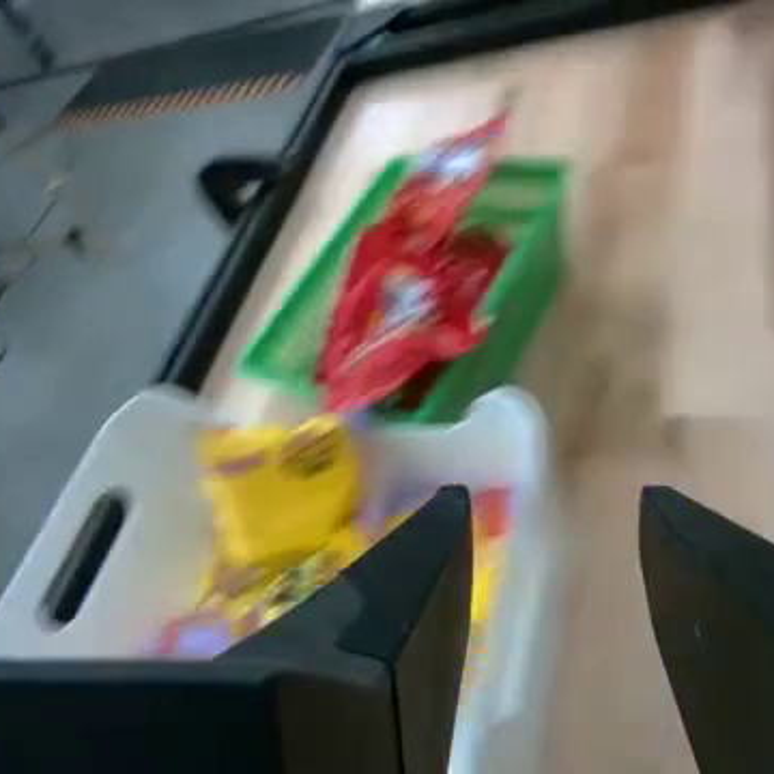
Moving straight along its axis, the tool tip reaches the level of the white bin near (480, 452) after 14.2 cm.
Measured sideways from the fingers, the position of the white bin near (480, 452) is 1.6 cm left.
